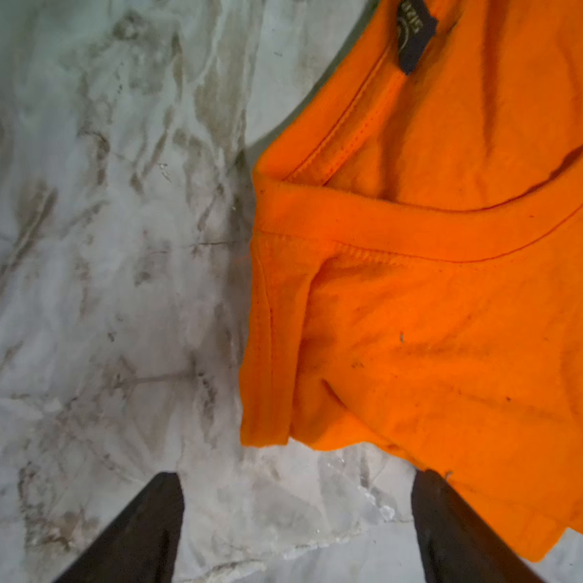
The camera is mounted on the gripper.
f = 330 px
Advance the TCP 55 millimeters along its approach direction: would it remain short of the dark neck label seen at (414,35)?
yes

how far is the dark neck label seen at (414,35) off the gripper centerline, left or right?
39 millimeters right

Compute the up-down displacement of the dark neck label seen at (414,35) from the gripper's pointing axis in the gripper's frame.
114 millimeters up

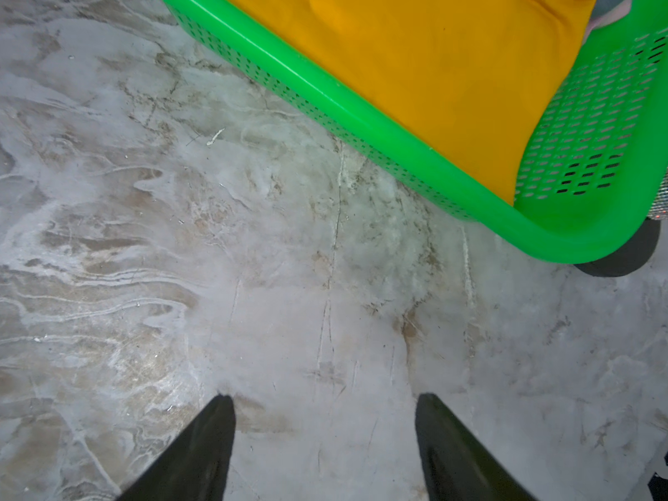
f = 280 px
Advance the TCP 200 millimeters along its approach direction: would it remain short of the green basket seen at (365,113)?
no

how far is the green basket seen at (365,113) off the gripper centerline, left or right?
17 millimeters right

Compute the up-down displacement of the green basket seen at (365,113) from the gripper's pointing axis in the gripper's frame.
82 millimeters up

